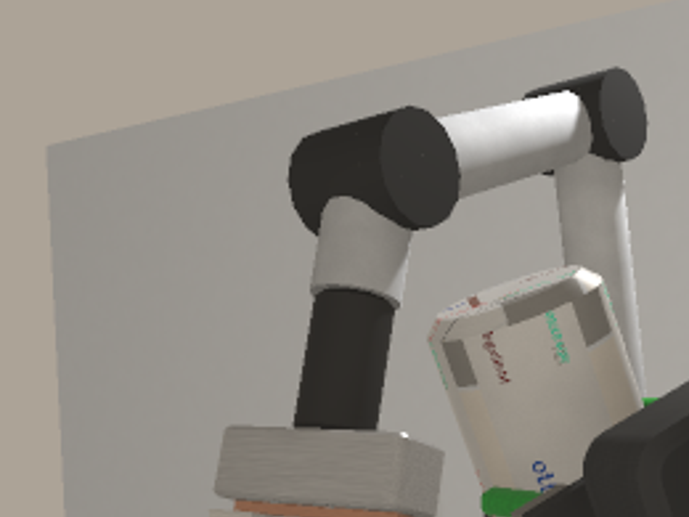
does the surface at (x=512, y=406) sit closer to the lens than the surface at (x=303, y=502) does
Yes
How far apart, point to point, are the surface at (x=348, y=507) and the surface at (x=512, y=406)? (Unit: centimeters) Digits only.
19.6
Next, the distance between the surface at (x=303, y=502) and the surface at (x=581, y=178). (Unit: centimeters) Digits only.
33.7
Check whether the distance from the camera to the surface at (x=671, y=446) is below 40 centimetres.
Yes
What distance is the surface at (x=417, y=462) from the camera at? (Unit: centimeters) Digits only.
52.1
From this vantage point, how far off is the surface at (x=348, y=507)? (Unit: centimeters) Digits only.
53.0
